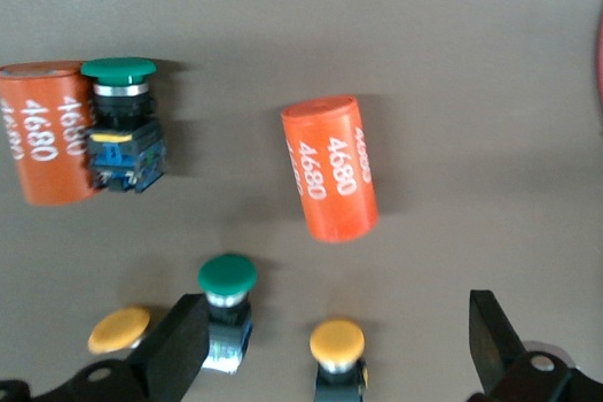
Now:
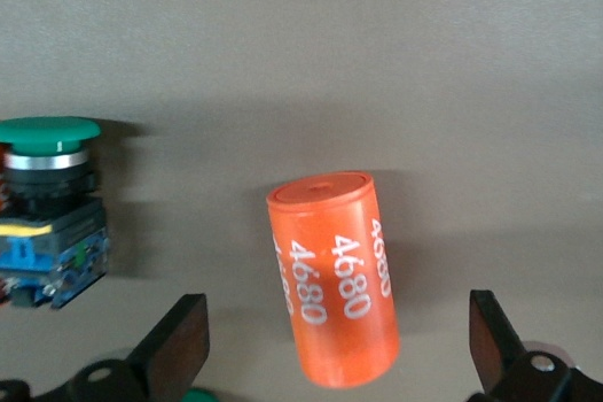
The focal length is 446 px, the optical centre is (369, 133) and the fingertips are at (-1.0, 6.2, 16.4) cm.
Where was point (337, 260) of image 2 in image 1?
[332, 155]
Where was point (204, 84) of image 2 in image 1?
[230, 31]
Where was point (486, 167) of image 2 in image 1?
[443, 91]
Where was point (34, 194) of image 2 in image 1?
[117, 114]
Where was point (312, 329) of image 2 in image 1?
[316, 202]
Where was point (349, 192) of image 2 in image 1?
[339, 108]
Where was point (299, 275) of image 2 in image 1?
[306, 166]
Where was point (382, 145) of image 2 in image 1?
[364, 75]
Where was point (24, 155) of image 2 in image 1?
[107, 85]
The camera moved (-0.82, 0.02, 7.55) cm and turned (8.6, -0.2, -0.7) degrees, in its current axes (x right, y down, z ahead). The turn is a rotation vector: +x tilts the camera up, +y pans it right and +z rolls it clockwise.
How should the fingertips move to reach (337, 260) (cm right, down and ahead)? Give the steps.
In image 1: (332, 155)
Lens distortion: small
With the camera's turn undone = (332, 155) rotated by (-8.6, 0.2, 0.7) degrees = (332, 223)
Shift in y = 223 - 260 = -37 px
Pixels from centre = 223 - 133 = 90 px
Depth = (focal length * move down - pixels from centre * move ahead) / shift = (446 * 0.02 - 90 * 7.55) / (-37) = (8.92 - 679.5) / (-37) = -670.58 / (-37) = 18.1 cm
Right of the camera = (x - centre x) * depth / focal length = (337 - 369) * 18.1 / 446 = -1.3 cm
Down from the camera = (y - centre y) * depth / focal length = (260 - 133) * 18.1 / 446 = 5.2 cm
Offset = (right, down, depth) - fingertips = (-1.3, 5.2, 18.1) - (-1.0, 6.2, 16.4) = (-0.3, -1.0, 1.7) cm
Would closing now pinch that exact spot? no
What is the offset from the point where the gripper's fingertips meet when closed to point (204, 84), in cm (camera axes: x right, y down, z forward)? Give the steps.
In image 1: (230, 31)
Lens distortion: small
With the camera's turn undone = (230, 31) rotated by (-8.6, 0.2, 0.7) degrees = (236, 98)
Shift in x = 236 - 204 = 32 px
Pixels from centre = 236 - 369 = -133 px
Depth = (focal length * move right - pixels from centre * move ahead) / shift = (446 * (-0.82) - (-133) * 7.55) / 32 = (-365.72 - (-1004.15)) / 32 = 638.43 / 32 = 20.0 cm
Right of the camera = (x - centre x) * depth / focal length = (204 - 369) * 20.0 / 446 = -7.4 cm
Down from the camera = (y - centre y) * depth / focal length = (84 - 133) * 20.0 / 446 = -2.2 cm
Offset = (right, down, depth) - fingertips = (-7.4, -2.2, 20.0) - (-1.0, 6.2, 16.4) = (-6.4, -8.4, 3.6) cm
Would closing now pinch that exact spot? no
